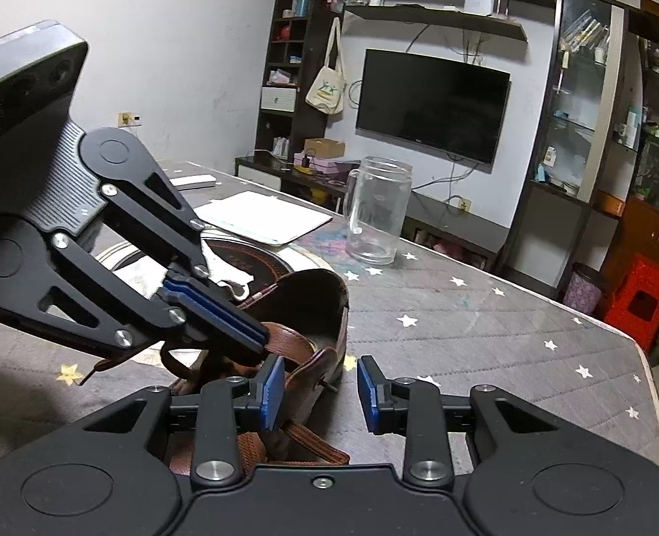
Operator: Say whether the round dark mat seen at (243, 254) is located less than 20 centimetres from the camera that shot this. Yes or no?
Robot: no
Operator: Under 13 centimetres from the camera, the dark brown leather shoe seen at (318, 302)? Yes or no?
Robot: no
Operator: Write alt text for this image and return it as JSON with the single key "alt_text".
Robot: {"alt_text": "Black robot grippers at a table with a brown leather item and a clear glass mug, in a room with a wall-mounted television and shelves."}
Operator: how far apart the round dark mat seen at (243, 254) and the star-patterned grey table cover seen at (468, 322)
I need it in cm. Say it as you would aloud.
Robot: thirty-one centimetres
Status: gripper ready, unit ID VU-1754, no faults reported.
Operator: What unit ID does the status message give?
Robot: The unit ID is VU-1754.
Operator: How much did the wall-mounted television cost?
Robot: I can't tell the television's price from a photo.
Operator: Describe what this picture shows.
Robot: Black gripper arms with blue pads reach around a brown leather item on a grey table cover with stars, with a clear glass mug nearby and a television on the wall behind.
